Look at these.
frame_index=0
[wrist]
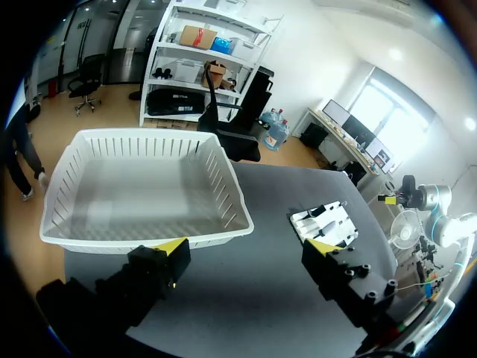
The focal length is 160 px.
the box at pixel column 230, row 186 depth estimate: 0.276 m
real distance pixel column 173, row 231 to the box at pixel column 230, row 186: 0.128 m
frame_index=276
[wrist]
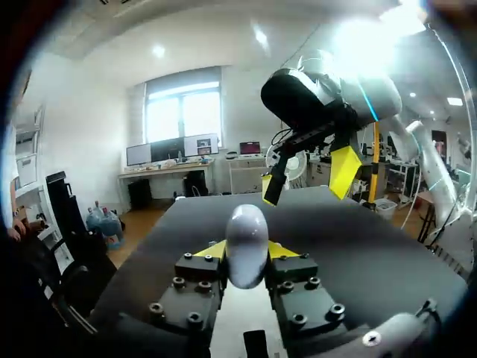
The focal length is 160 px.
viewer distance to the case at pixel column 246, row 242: 0.080 m
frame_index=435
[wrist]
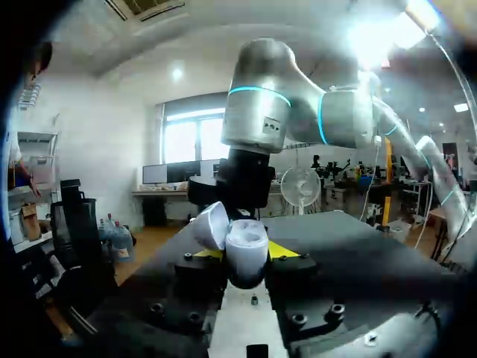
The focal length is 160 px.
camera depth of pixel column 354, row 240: 0.341 m
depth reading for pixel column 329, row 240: 0.376 m
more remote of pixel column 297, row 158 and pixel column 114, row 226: Pixel column 297, row 158
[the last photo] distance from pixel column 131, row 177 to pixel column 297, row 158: 3.011 m
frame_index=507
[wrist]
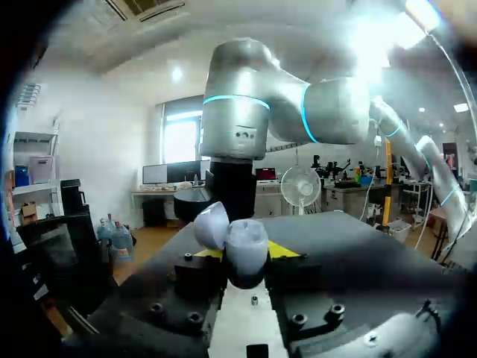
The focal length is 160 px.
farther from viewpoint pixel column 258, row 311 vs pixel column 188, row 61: Pixel column 188, row 61
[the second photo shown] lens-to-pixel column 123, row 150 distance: 2.187 m
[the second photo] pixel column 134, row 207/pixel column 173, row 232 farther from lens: Pixel column 134, row 207
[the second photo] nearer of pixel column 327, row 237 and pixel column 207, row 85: Pixel column 327, row 237
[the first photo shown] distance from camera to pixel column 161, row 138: 0.302 m
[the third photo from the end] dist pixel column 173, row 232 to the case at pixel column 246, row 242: 0.364 m
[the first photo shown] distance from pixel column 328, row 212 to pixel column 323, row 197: 0.074 m
